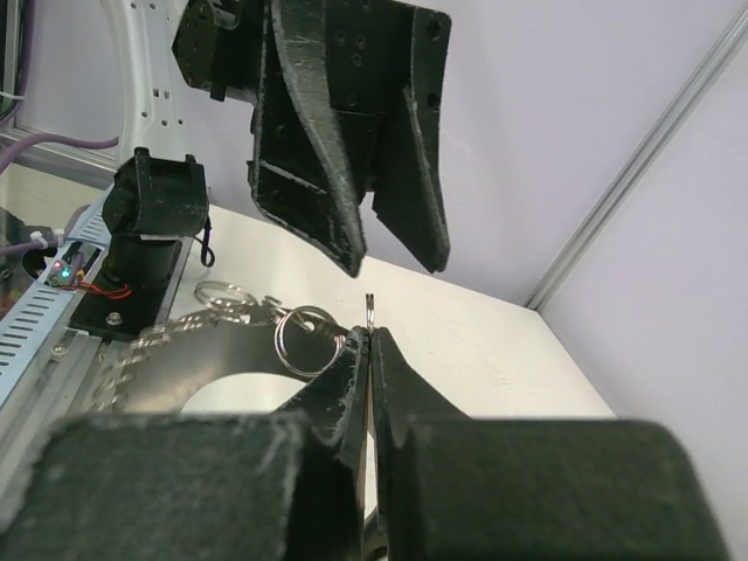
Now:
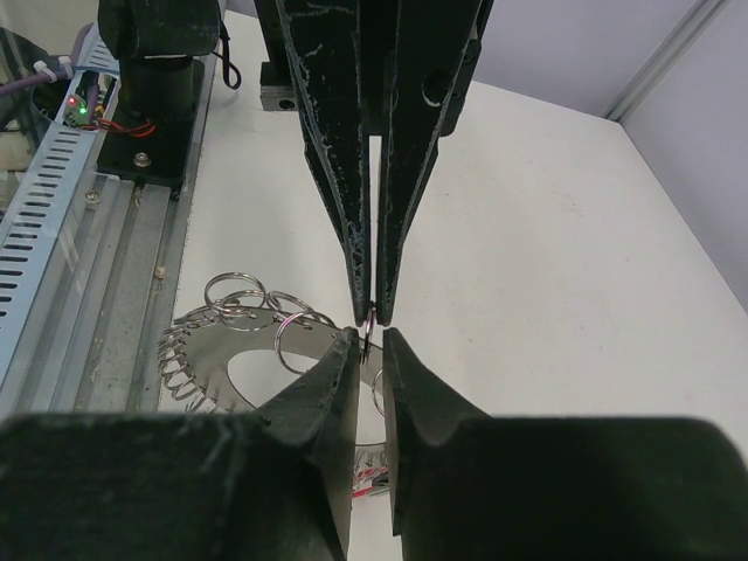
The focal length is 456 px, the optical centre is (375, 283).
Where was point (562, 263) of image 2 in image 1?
hidden
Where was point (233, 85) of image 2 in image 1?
[207, 264]
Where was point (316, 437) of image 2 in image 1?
on the gripper
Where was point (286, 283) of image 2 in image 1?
hidden
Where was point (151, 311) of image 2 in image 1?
hidden
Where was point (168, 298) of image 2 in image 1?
hidden
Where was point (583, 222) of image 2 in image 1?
[512, 394]
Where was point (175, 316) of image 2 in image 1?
hidden
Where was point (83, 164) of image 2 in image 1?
[56, 319]
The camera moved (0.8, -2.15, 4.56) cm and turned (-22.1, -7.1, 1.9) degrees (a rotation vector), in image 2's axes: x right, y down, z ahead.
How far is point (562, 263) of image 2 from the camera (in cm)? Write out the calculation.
Match in image 1: hidden, so can't triangulate
Depth ≈ 52.8 cm
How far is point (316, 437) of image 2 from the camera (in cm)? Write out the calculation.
Match in image 1: it moves with the camera, so can't triangulate
Depth ≈ 6.3 cm
